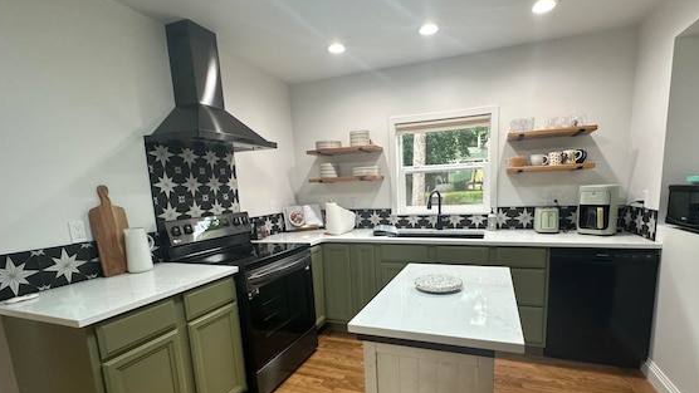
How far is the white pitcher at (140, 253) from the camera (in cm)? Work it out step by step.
Opposite edges: (137, 227), (141, 272)
Actual size ≈ 27.0 cm
Size in pixels = √((141 − 137)² + (272 − 227)²) = 45 px
Focal length ≈ 320 px
Distance from the camera = focal length × actual size / size in pixels = 320 × 27.0 / 45 = 192.0 cm
